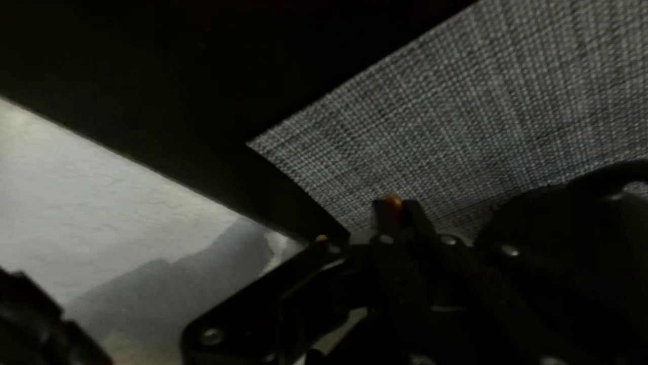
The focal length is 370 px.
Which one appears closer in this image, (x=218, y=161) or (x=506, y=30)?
(x=506, y=30)

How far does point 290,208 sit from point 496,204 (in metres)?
0.111

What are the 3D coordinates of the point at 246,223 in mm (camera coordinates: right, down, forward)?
(-44, 22, 209)

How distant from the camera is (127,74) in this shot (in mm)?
142

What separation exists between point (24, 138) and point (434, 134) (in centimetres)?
17.3

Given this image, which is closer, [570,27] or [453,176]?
[570,27]

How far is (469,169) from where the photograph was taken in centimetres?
18.0

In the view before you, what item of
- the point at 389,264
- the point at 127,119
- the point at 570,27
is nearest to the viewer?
the point at 389,264

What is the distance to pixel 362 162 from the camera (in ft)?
0.580

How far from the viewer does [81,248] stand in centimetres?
18.0

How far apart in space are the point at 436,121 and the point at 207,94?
9.6 cm

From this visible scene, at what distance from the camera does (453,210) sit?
0.664ft

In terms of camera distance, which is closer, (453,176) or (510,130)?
(510,130)

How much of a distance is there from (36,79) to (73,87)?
13mm

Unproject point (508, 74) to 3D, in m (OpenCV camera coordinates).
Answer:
(0.070, -0.042, 0.142)

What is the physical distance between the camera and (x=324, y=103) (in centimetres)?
15.2

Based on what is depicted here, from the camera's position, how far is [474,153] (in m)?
0.172

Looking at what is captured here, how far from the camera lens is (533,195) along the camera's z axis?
181mm

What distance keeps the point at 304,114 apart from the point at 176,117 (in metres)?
0.054

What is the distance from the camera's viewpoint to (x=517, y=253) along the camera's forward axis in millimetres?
117

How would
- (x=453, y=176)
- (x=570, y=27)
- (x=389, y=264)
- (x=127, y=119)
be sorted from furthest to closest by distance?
(x=453, y=176) > (x=127, y=119) > (x=570, y=27) > (x=389, y=264)

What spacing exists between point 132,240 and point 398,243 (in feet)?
0.448

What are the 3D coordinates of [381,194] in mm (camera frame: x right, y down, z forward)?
(29, 6, 194)
